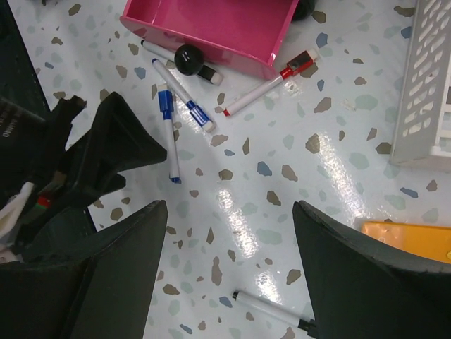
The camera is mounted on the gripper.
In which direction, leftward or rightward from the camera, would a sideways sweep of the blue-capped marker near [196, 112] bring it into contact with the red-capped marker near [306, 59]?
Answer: rightward
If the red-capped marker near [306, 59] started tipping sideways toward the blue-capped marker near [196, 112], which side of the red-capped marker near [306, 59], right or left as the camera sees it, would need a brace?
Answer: left
